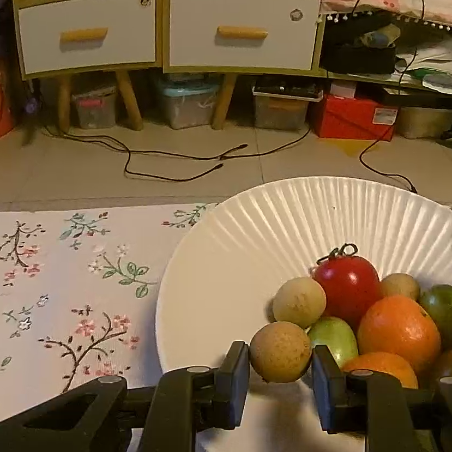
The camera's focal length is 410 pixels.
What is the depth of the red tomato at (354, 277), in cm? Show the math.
Actual span ≈ 3.1 cm
Edge pixels: (326, 303), (371, 263)
Span in the image = √((371 - 326)² + (303 - 263)²) = 60 px
Depth = focal length × actual span / span in the image = 410 × 3.1 / 60 = 21.2 cm
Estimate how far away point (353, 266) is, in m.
0.20
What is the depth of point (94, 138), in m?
0.98
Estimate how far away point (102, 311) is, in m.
0.21
